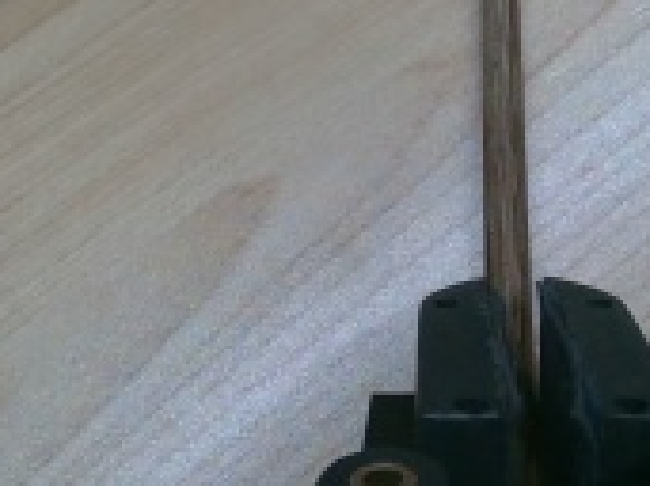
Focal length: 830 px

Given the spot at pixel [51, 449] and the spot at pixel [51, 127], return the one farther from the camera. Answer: the spot at pixel [51, 127]
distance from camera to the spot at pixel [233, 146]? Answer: about 13.4 cm
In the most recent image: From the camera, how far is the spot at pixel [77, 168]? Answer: about 13.9 cm
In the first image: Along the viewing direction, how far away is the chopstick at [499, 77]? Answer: about 12.8 cm
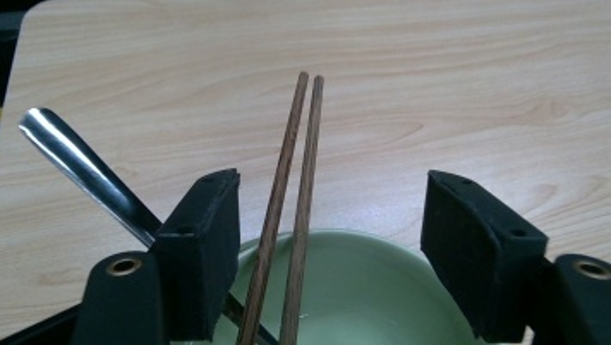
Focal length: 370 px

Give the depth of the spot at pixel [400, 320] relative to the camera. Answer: about 16.2 cm
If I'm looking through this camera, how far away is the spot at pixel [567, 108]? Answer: about 27.5 cm
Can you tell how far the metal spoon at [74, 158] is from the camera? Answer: about 10.2 cm
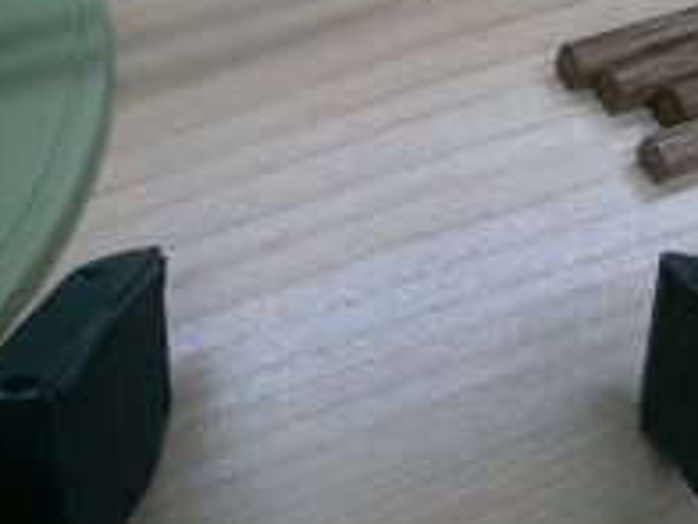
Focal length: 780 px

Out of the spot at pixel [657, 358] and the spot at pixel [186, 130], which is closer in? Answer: the spot at pixel [657, 358]
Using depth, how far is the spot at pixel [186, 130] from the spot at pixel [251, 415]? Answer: about 5.1 cm
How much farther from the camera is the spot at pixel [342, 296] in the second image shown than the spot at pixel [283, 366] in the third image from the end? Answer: 4.9 cm
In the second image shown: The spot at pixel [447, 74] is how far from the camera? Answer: about 28.5 cm
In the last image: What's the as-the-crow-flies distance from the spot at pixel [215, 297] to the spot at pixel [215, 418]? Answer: about 1.8 cm
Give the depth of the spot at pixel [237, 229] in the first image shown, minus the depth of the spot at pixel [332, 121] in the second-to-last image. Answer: -12.8 cm
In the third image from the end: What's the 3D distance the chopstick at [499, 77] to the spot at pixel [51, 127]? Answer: about 7.3 cm
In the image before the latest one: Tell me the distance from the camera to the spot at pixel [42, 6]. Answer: about 29.5 cm
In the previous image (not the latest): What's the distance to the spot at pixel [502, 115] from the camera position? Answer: about 26.8 cm
